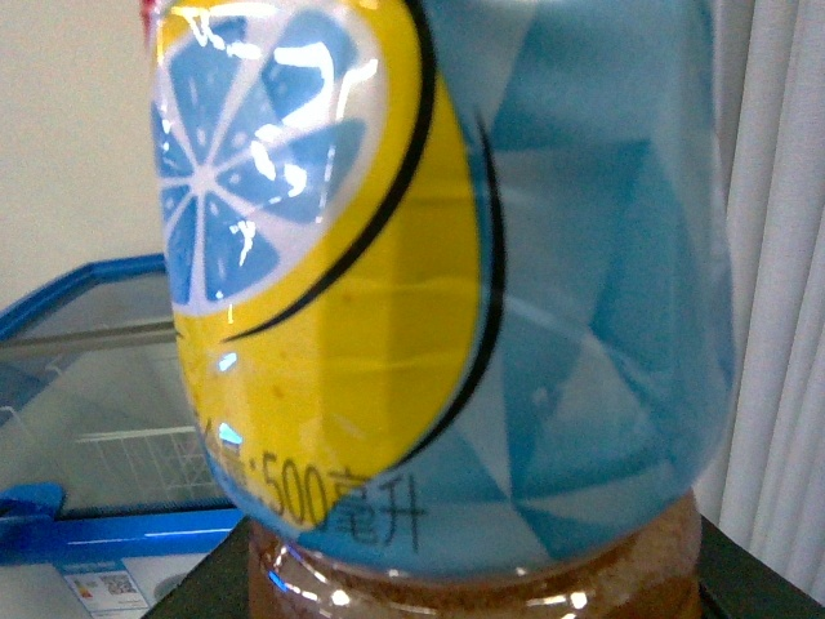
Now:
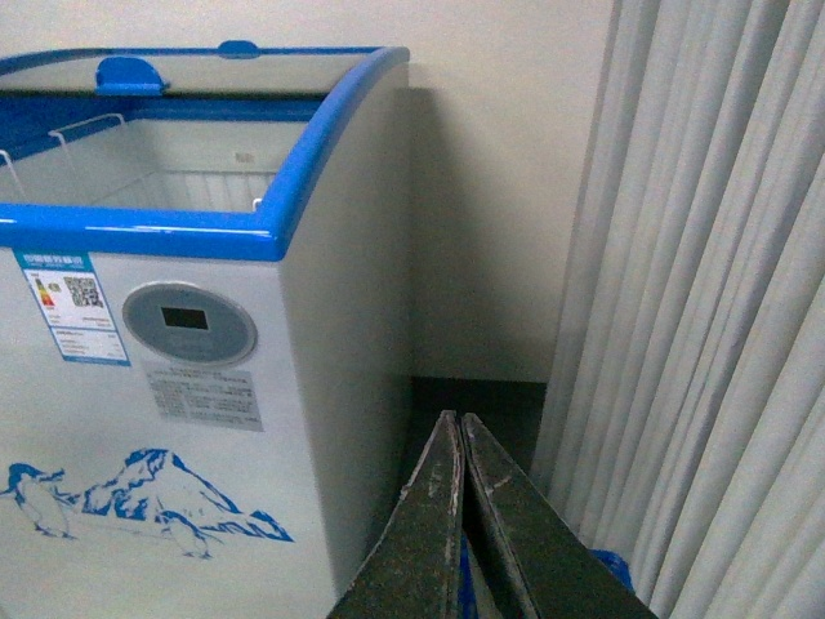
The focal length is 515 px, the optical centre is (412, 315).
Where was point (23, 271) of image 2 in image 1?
[63, 577]
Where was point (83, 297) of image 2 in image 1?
[117, 587]
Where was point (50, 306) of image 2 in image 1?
[89, 597]
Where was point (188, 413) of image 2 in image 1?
out of view
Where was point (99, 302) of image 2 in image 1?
[133, 589]
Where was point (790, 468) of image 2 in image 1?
out of view
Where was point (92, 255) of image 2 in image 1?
[123, 559]
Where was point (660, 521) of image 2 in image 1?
out of view
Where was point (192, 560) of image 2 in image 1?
out of view
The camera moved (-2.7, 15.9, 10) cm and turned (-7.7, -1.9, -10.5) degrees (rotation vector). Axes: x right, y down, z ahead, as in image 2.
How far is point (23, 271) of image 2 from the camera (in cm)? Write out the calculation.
Match in image 1: (63, 577)
Lens distortion: small
Corrected for the turn = (63, 577) rotated by (7.7, 1.9, 10.5) degrees = (70, 431)
Parallax in y = 431 − 271 = 160 px
Pixels from centre = 431 − 315 = 116 px
Depth = (focal length × move down − pixels from centre × move ahead) / parallax = (515 × 15.9 − 116 × 10) / 160 = (8188.5 − 1160) / 160 = 7028.5 / 160 = 43.9 cm
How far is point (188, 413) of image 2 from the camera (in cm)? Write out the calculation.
Match in image 1: out of view, so can't triangulate
Depth ≈ 49.5 cm
